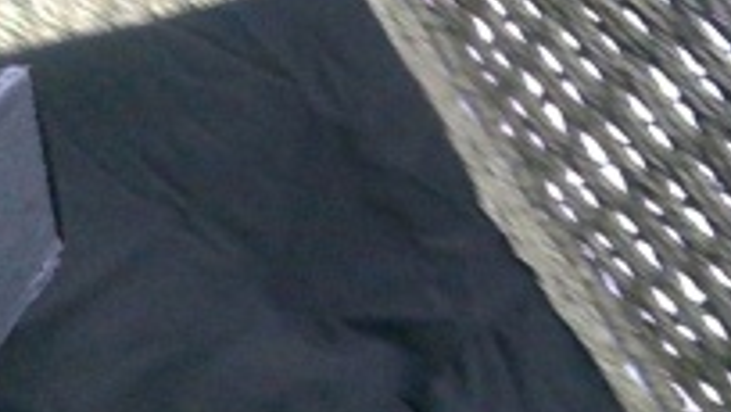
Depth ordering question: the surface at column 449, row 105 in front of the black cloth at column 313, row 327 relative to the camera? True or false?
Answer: False.
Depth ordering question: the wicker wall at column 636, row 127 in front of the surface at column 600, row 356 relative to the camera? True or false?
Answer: True.
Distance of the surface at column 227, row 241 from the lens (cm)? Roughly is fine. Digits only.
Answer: 20
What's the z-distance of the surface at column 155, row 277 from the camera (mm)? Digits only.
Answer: 189
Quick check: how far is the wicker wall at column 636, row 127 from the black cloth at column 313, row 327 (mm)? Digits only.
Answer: 94
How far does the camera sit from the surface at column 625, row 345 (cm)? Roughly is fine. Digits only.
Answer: 22
